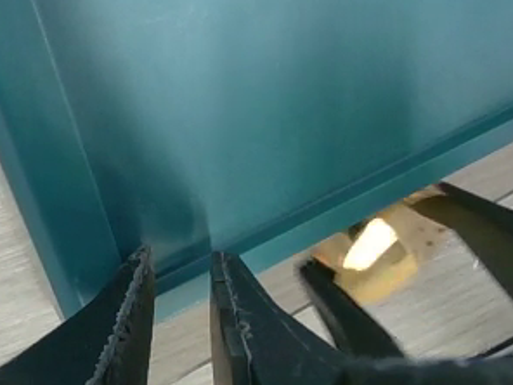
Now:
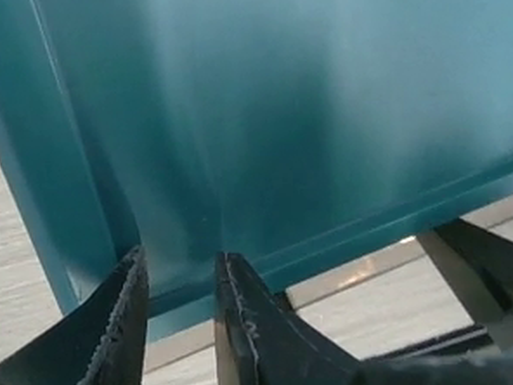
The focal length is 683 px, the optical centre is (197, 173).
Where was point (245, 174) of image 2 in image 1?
hidden
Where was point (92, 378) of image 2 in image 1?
on the gripper
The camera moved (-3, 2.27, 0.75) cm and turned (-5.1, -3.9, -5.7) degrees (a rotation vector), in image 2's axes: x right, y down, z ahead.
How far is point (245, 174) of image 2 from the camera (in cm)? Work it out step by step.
Same point in image 1: hidden, so can't triangulate
Depth ≈ 18.4 cm
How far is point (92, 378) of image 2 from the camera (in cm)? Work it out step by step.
Same point in image 1: it moves with the camera, so can't triangulate
Depth ≈ 8.0 cm
